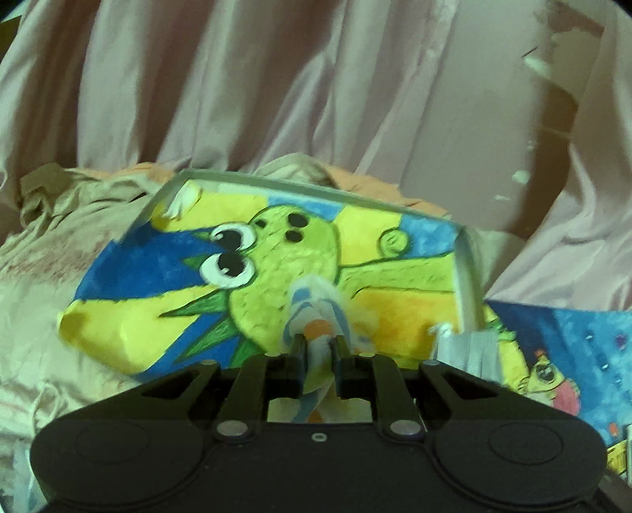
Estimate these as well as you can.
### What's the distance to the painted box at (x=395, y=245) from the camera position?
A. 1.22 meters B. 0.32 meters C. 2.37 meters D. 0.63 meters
B

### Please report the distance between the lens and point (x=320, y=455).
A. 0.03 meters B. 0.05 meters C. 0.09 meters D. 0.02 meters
B

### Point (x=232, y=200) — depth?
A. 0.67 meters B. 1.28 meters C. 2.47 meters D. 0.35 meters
D

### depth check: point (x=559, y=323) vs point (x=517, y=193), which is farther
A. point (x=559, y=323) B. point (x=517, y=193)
B

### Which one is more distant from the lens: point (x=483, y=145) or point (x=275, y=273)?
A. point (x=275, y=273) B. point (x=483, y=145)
B

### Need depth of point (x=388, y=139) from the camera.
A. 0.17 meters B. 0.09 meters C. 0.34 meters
C

